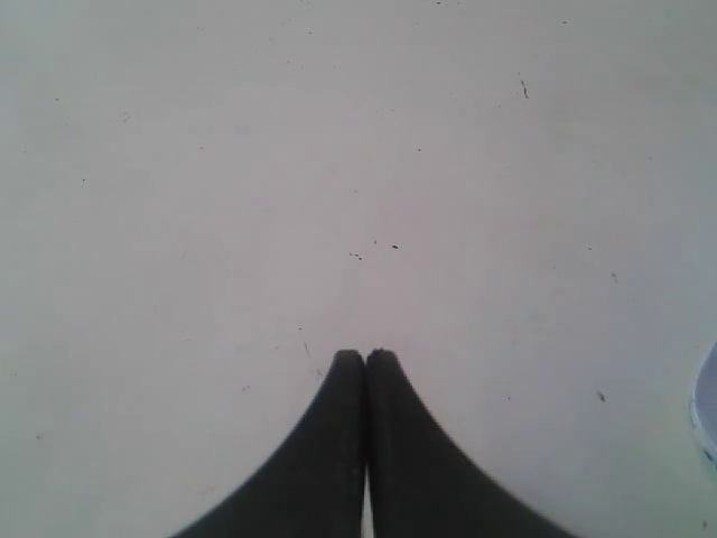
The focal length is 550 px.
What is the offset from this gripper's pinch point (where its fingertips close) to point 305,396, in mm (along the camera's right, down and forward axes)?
(-26, 39, 139)

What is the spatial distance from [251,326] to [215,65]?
31.0 centimetres

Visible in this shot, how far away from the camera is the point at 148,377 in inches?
10.79

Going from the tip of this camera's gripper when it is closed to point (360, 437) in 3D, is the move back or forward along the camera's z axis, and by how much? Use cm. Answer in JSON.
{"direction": "back", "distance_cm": 3.6}

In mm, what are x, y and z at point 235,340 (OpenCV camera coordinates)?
(-62, 49, 284)

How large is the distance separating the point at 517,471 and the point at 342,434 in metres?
0.17

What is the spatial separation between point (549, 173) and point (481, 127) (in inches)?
2.70

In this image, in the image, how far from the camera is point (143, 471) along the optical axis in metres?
0.24

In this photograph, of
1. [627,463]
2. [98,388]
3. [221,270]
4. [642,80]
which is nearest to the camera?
[627,463]

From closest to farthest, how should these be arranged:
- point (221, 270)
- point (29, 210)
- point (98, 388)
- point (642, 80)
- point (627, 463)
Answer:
point (627, 463)
point (98, 388)
point (221, 270)
point (29, 210)
point (642, 80)

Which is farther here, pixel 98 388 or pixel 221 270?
pixel 221 270

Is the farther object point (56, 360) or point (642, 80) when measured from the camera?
point (642, 80)

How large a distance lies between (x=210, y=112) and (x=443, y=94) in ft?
0.62

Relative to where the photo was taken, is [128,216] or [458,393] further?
[128,216]

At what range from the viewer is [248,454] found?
0.794 feet

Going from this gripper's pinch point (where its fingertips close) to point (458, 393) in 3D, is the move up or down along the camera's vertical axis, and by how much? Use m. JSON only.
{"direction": "down", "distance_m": 0.037}

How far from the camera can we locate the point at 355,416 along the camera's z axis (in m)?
0.09

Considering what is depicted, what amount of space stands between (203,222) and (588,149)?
10.26 inches

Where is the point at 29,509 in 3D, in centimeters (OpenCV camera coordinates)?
(-13.8, 11.2, 23.5)

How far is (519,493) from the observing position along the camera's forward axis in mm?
224

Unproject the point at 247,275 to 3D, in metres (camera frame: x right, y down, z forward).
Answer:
(-0.063, 0.018, 0.315)

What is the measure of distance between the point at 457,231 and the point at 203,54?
0.33 m

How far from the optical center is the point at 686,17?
1.660ft

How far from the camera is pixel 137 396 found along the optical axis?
0.876ft

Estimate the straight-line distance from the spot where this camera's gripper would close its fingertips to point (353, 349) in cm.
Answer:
15.6

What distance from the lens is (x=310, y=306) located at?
29.5 centimetres

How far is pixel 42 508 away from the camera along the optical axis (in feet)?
0.77
